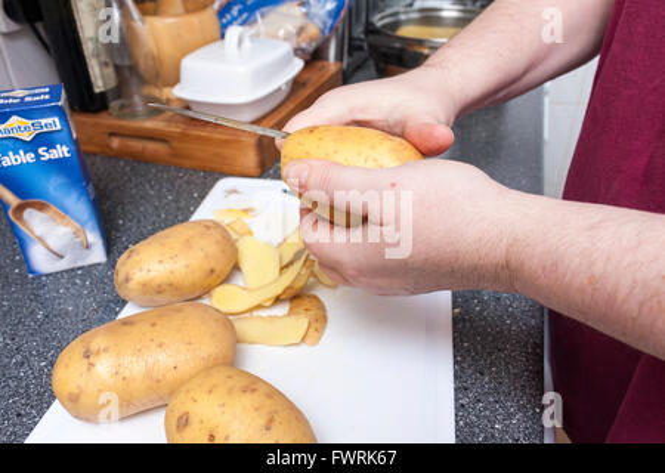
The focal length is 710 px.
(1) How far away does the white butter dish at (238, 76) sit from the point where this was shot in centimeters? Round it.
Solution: 74 cm
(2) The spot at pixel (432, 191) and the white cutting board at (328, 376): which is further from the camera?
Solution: The white cutting board at (328, 376)
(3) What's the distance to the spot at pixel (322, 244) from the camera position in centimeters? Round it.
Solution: 49 cm
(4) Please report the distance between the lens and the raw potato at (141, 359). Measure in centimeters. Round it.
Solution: 46 cm
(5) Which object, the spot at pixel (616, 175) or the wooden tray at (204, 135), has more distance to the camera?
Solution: The wooden tray at (204, 135)
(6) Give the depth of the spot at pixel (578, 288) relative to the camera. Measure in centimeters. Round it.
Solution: 40 cm
